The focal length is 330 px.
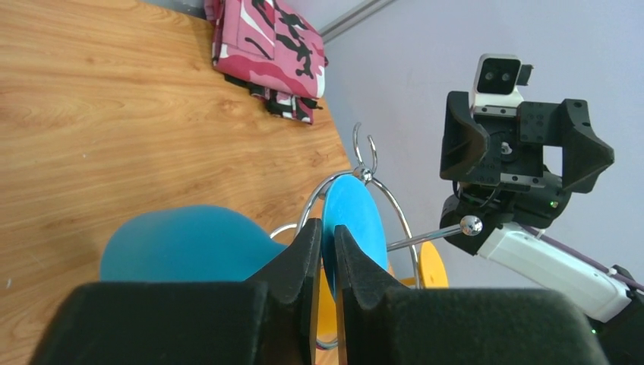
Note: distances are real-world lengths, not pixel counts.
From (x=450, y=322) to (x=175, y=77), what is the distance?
0.494 m

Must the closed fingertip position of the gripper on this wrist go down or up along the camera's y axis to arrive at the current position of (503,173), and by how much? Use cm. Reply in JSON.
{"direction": "up", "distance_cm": 3.2}

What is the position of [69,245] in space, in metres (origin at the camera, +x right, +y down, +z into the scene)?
(-0.225, 0.052, 0.283)

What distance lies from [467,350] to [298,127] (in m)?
0.668

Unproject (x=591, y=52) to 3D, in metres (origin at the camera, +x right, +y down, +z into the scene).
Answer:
(0.517, -0.261, 0.636)

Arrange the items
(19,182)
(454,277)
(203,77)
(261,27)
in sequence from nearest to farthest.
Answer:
1. (19,182)
2. (203,77)
3. (261,27)
4. (454,277)

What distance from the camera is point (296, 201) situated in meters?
0.590

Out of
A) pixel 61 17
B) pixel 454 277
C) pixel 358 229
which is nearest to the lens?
pixel 358 229

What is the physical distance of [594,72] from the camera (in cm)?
64.0

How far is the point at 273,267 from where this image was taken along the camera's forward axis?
0.289 ft

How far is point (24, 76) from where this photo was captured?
294 mm

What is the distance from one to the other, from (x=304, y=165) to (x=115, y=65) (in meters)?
0.357

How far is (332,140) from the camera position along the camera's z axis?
31.20 inches

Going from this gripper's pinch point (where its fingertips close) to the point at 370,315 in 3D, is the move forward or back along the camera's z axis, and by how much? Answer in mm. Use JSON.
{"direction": "back", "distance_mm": 114}

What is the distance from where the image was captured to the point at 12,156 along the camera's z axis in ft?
0.885

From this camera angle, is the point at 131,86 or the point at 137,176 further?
the point at 131,86

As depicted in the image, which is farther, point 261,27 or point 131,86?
point 261,27

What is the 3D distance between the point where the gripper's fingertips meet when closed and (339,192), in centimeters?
2.0

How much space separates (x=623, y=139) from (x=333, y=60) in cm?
66.0

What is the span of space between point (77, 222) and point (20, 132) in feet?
0.290

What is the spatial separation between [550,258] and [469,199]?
0.424ft

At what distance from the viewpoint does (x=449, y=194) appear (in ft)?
2.668

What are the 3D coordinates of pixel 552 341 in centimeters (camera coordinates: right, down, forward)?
(2.1, 1.4, 3.0)

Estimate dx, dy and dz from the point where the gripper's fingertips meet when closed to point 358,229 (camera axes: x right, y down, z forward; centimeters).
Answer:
(1.6, 0.4, 2.1)

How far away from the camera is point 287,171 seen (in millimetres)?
595

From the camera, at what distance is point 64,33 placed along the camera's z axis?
1.101 feet

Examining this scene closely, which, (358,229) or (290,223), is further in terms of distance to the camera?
(290,223)
